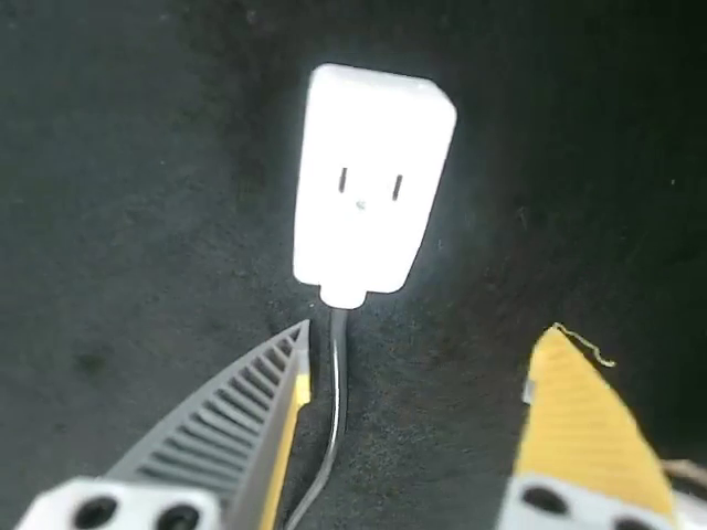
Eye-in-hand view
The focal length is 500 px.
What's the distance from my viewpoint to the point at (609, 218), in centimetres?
14.2 centimetres
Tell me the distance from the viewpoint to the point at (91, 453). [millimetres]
181 millimetres
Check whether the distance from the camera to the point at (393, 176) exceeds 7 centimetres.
Yes
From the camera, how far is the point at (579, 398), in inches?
3.9 inches
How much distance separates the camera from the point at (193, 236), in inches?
5.4 inches
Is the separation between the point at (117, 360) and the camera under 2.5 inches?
No
